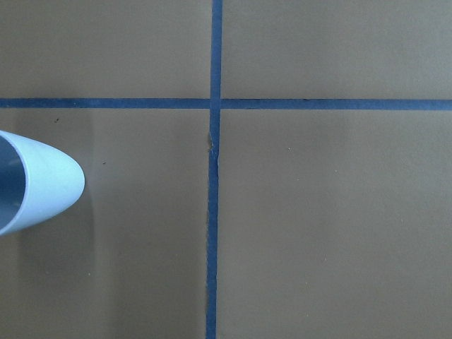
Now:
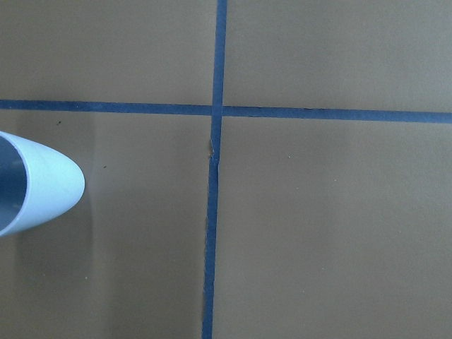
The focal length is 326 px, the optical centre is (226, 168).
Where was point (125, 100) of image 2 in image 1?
[122, 96]
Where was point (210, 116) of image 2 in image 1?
[208, 110]
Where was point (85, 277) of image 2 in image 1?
[88, 274]
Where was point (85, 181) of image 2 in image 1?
[84, 177]
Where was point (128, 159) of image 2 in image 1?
[127, 154]
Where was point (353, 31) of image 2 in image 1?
[351, 19]
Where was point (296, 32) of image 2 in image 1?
[293, 22]
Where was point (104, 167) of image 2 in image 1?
[104, 163]
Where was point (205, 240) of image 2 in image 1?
[206, 234]
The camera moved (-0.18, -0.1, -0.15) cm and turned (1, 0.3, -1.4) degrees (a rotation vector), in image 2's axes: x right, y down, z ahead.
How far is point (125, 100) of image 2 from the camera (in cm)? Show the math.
Match in image 1: (122, 96)
Lens distortion: small
Without the rotation = (122, 96) rotated by (-1, -0.3, 1.4) degrees = (122, 99)
Parallax in x = 122 - 125 = -3 px, too small to triangulate
Depth ≈ 32.7 cm
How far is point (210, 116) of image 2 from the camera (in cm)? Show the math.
Match in image 1: (208, 110)
Lens distortion: small
Without the rotation = (208, 110) rotated by (-1, -0.3, 1.4) degrees = (208, 115)
Parallax in x = 208 - 210 = -2 px, too small to triangulate
Depth ≈ 32.3 cm
